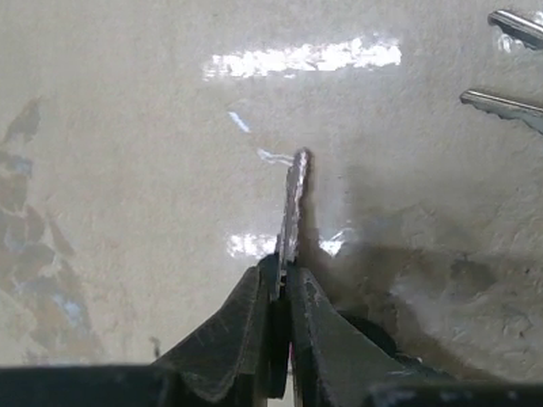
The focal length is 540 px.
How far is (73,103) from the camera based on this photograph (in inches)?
8.76

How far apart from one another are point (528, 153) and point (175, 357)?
0.103 m

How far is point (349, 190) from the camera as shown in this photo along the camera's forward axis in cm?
16.5

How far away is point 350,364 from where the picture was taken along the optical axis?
7.9cm

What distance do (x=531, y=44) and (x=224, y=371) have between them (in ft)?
0.358

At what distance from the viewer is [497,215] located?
14.3cm

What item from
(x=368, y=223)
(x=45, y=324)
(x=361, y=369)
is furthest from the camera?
(x=45, y=324)

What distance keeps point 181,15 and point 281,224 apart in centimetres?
7.9

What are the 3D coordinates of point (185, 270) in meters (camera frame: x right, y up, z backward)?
(-0.034, -0.026, -0.209)

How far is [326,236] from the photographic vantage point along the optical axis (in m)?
0.173

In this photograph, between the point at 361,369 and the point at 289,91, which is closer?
the point at 361,369

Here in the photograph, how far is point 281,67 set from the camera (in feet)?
0.552

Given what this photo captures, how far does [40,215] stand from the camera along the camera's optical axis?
25.1cm

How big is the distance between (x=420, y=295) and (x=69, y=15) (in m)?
0.169

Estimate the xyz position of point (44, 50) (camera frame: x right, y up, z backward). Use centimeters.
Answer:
(-9.5, 6.4, -22.5)

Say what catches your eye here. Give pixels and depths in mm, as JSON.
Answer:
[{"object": "key", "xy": [291, 206], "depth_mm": 173}]

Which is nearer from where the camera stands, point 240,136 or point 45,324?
point 240,136

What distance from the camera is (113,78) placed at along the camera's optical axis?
208mm
